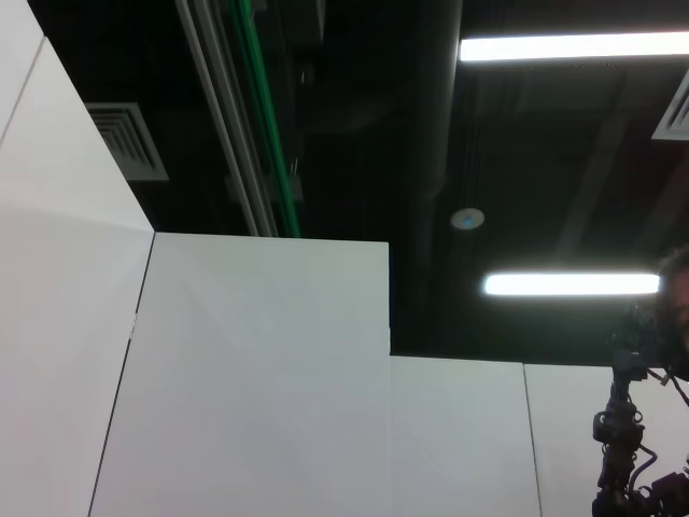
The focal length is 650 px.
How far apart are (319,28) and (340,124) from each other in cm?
54.3

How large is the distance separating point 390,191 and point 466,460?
2298mm

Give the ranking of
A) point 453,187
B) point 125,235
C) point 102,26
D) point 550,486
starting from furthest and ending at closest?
point 453,187
point 102,26
point 550,486
point 125,235

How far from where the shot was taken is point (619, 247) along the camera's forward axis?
4243 millimetres

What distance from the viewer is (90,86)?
3004mm

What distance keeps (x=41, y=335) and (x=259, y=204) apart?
8.306 ft

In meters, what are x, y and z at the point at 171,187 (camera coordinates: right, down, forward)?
(-0.898, -0.402, 3.564)

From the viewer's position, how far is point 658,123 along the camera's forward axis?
3.248 meters

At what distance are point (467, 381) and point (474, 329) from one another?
3021 millimetres

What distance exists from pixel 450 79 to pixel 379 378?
85.28 inches

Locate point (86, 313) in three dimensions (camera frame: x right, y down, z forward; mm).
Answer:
(-320, 66, 842)

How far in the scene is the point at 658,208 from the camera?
3833mm

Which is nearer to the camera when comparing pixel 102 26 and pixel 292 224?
pixel 102 26

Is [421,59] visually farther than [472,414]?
Yes

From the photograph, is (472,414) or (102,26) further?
(102,26)

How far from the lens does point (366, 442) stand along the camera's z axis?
2.985ft

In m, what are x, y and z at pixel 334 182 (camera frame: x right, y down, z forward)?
(-0.018, -0.447, 3.682)

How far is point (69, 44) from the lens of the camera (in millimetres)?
2819

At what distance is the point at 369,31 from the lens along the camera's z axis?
2745 millimetres

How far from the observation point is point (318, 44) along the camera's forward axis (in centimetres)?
275.7

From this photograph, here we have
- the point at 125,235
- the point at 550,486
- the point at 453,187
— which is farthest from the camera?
the point at 453,187

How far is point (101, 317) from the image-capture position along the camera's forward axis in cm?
88.6

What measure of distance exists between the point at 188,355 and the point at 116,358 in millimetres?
101
